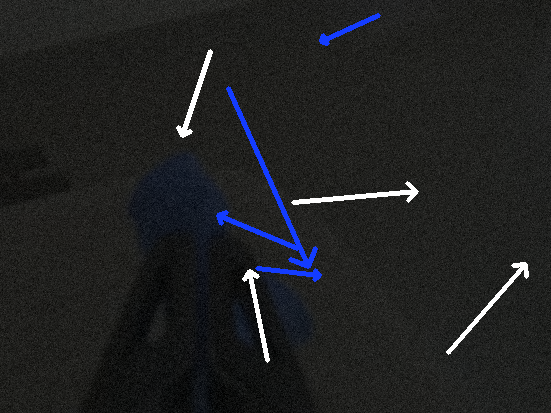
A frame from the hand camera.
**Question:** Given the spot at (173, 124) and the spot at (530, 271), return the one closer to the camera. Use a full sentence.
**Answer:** Between the spot at (530, 271) and the spot at (173, 124), the nearer to the camera turns out to be the spot at (530, 271).

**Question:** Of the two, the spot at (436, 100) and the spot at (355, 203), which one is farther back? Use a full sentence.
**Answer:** Of the spot at (436, 100) and the spot at (355, 203), the one with the larger depth is the spot at (436, 100).

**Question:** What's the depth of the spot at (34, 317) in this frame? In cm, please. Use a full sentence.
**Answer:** The distance between the lens and the spot at (34, 317) is 35.4 cm.

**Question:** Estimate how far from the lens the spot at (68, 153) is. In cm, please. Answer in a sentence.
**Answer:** The camera's distance to the spot at (68, 153) comes out to 98.2 cm.

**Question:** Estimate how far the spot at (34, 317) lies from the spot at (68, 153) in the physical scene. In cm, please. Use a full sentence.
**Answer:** Going straight from the spot at (68, 153) to the spot at (34, 317) covers 66.5 cm.

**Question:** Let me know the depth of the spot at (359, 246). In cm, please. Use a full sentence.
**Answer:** Measured from the camera, the spot at (359, 246) is 89.3 cm away.

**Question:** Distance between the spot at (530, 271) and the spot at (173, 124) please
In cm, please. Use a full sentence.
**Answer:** The spot at (530, 271) and the spot at (173, 124) sit about 52.2 cm from each other.

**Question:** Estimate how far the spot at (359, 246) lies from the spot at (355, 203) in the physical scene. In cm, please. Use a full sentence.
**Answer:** The direct distance between the spot at (355, 203) and the spot at (359, 246) works out to 7.8 cm.

